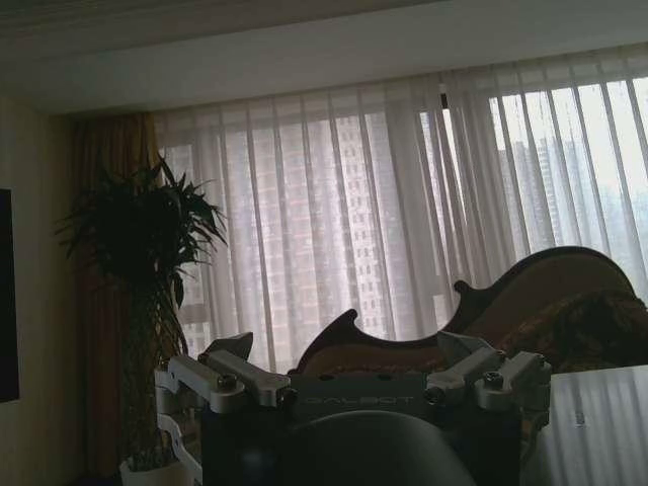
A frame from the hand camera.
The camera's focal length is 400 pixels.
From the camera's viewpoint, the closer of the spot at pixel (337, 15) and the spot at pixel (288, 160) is the spot at pixel (337, 15).
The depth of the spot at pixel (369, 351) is one hundred ninety-one centimetres.
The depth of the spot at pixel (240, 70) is two hundred twenty centimetres.
